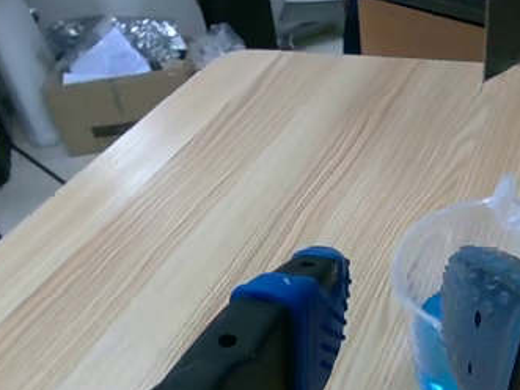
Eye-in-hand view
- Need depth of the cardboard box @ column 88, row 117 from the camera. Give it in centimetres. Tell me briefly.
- 204.3 centimetres from the camera.
